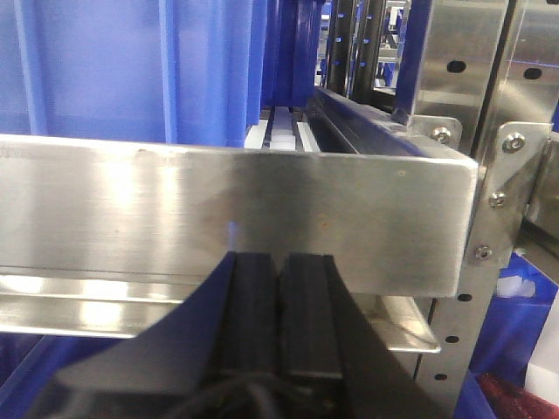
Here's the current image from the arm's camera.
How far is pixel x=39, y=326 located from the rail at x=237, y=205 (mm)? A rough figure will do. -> 127 millimetres
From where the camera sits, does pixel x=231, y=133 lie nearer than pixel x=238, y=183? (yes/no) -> no
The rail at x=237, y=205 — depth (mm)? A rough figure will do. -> 202 millimetres
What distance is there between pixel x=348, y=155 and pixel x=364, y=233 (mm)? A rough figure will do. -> 37 millimetres
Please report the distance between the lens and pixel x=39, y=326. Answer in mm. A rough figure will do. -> 229 millimetres
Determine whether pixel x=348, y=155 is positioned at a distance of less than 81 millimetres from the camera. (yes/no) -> no
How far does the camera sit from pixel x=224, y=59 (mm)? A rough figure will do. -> 236 millimetres
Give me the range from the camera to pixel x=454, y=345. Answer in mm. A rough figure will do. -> 395 millimetres
